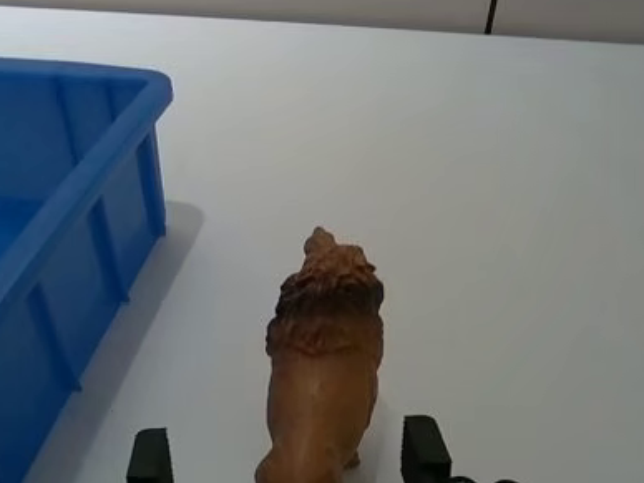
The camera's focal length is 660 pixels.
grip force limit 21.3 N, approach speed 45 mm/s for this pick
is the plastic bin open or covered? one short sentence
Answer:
The bin is open at the top.
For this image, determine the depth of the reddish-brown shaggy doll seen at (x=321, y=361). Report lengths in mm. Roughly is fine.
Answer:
175
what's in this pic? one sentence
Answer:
A brown animal figurine with a shaggy mane sits between two dark gripper fingers on a white surface, with part of a blue plastic bin at the left.
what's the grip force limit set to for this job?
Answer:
21.3 N
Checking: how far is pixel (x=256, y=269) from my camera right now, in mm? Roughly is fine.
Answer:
286
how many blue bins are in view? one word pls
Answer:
One
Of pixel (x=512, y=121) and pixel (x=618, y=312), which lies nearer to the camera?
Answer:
pixel (x=618, y=312)
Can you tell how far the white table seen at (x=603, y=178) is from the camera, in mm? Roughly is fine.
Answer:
354
